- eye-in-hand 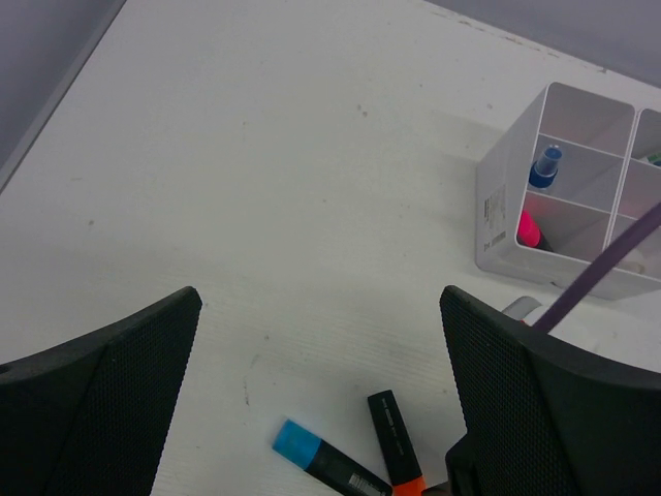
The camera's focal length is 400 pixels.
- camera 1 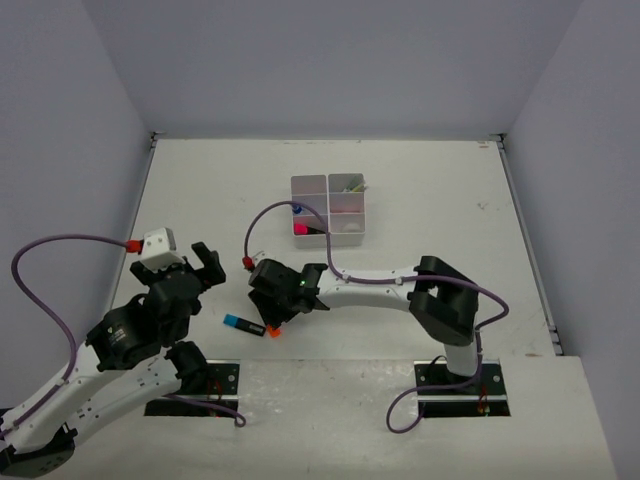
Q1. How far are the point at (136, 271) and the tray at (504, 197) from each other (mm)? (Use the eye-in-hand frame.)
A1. 358

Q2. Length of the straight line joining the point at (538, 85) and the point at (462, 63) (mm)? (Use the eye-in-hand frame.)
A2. 119

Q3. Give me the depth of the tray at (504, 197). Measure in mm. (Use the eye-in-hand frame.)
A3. 401

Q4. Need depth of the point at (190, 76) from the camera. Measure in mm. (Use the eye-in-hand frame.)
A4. 449

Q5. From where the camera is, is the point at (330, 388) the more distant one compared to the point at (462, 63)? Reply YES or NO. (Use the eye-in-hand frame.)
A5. NO.

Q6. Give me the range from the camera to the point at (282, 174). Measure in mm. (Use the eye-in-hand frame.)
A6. 428

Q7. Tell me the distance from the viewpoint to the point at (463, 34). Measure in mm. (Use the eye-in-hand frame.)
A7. 577

